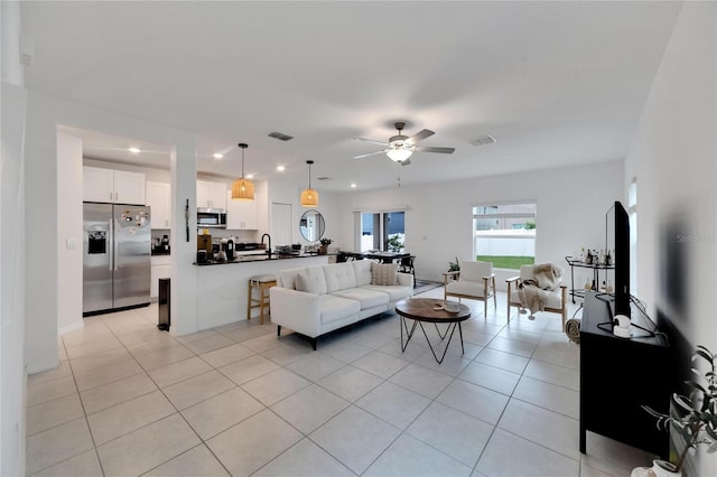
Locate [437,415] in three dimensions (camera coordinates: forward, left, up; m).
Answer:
(2.16, -0.58, -1.29)

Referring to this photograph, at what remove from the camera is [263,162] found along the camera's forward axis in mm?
5461

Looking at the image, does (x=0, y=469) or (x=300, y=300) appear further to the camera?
(x=300, y=300)

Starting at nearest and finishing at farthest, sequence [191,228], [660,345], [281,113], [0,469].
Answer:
[0,469]
[660,345]
[281,113]
[191,228]

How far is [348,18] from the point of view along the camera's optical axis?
6.01 feet

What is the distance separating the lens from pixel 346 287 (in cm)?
452

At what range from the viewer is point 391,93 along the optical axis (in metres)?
2.76

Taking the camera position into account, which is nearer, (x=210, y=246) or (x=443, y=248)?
(x=210, y=246)

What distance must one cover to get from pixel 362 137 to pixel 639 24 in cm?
271

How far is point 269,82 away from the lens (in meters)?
2.59

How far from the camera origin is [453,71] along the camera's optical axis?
2.39 metres

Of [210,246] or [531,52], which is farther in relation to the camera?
[210,246]

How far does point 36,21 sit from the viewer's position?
6.19 ft

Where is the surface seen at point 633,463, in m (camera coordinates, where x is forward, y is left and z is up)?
(1.71, -1.59, -1.30)

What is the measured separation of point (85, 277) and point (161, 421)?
3.76m

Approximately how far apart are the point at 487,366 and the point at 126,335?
4338mm

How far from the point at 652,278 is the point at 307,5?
361cm

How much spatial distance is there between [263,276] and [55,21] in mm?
3418

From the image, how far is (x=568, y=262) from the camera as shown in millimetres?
5344

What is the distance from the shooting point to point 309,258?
539 cm

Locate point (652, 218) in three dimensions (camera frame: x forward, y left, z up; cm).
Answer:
(271, -269, 18)

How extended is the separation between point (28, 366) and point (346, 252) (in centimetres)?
672

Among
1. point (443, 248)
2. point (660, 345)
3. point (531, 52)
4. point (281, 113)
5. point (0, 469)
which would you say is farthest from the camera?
point (443, 248)
